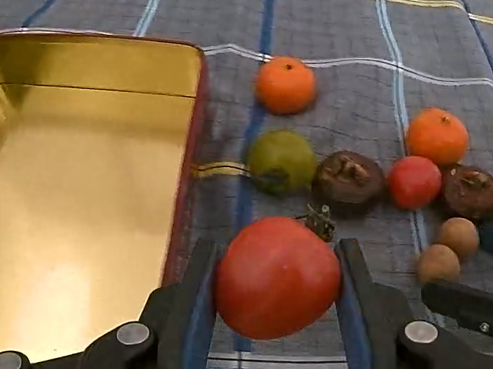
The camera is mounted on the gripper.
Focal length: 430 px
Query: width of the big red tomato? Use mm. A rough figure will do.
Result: 30 millimeters.
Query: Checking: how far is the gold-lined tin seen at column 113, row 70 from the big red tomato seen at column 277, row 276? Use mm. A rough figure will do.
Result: 213 millimeters.
